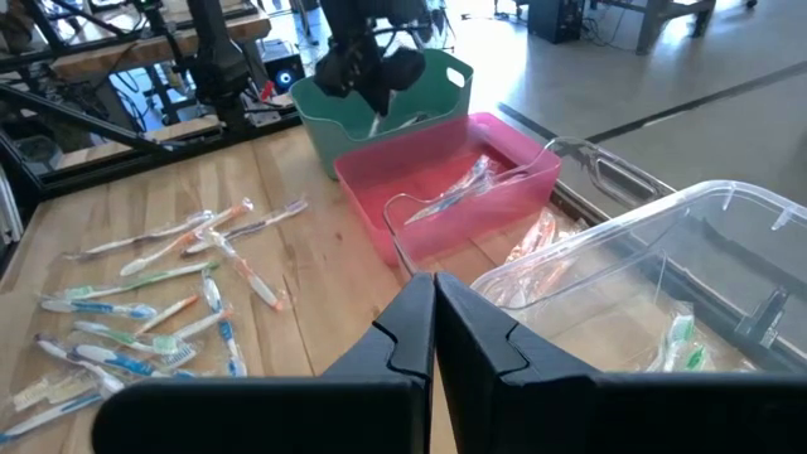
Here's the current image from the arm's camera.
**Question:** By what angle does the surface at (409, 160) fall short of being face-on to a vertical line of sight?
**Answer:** 84°.

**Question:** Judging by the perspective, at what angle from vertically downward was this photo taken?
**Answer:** 49°.

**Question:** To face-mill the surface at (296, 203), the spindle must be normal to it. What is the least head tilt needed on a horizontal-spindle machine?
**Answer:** 90°.

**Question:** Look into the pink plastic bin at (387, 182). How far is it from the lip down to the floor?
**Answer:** 62 mm.

